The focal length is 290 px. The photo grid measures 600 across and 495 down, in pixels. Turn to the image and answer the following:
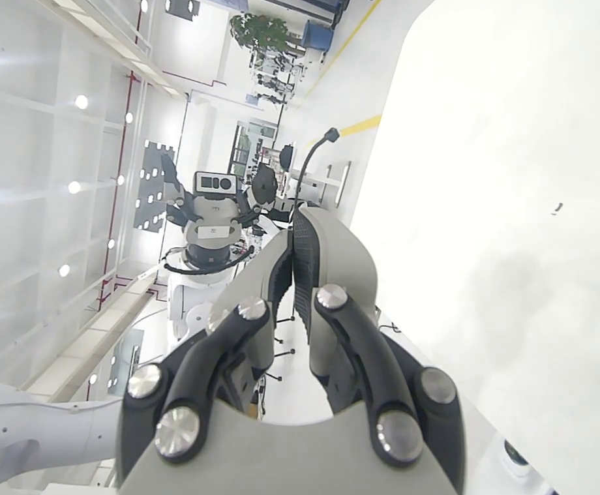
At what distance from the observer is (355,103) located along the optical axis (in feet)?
9.695

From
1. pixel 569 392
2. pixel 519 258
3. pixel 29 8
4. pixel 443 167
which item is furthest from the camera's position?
pixel 29 8

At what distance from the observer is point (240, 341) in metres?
0.081

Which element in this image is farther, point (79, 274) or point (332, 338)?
point (79, 274)

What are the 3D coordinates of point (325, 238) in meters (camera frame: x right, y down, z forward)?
(0.009, -0.004, 0.106)

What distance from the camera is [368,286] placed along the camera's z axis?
97 millimetres

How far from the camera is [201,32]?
20.113 feet

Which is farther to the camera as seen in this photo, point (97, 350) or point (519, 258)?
point (97, 350)

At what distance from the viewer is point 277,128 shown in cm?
646.8

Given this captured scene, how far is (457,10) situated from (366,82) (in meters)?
2.640

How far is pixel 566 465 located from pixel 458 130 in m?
0.376

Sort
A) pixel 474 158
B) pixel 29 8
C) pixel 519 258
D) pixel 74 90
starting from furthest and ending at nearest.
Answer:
pixel 74 90 > pixel 29 8 > pixel 474 158 > pixel 519 258

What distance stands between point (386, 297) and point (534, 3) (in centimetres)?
42.8

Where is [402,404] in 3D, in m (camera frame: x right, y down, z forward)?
(0.022, 0.033, 0.066)

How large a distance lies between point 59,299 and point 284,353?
5.273 m

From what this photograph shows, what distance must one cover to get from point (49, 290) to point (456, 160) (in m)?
7.409

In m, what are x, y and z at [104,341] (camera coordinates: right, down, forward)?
(-4.252, 2.010, 6.322)

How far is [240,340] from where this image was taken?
81mm

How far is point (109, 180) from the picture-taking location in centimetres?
658.0

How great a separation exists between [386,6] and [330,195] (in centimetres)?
186.1

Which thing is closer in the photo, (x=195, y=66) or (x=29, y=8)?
(x=29, y=8)

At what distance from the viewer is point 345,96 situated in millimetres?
3313

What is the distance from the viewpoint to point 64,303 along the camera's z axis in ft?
19.836
